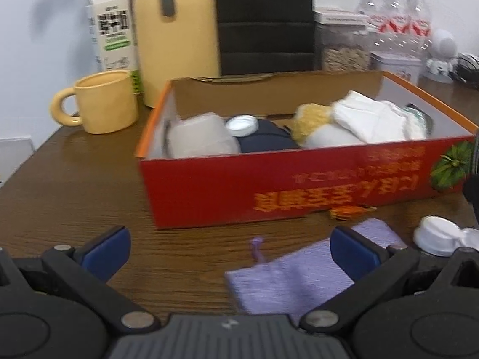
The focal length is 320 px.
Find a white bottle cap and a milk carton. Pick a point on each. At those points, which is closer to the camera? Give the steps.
White bottle cap: at (243, 125), depth: about 32.7 cm
Milk carton: at (110, 18), depth: about 52.2 cm
Comparison: 32.7 < 52.2
Answer: white bottle cap
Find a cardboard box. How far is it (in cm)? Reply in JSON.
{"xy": [203, 191], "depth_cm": 24.1}
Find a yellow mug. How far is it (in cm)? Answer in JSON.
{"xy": [105, 96], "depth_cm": 42.7}
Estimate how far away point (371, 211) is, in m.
0.262
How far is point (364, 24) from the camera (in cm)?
52.6
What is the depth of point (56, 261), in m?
0.081
